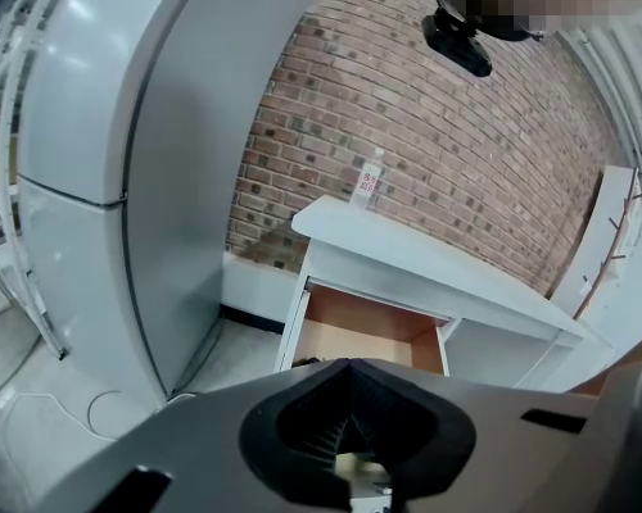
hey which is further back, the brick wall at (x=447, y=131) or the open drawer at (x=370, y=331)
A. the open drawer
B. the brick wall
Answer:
B
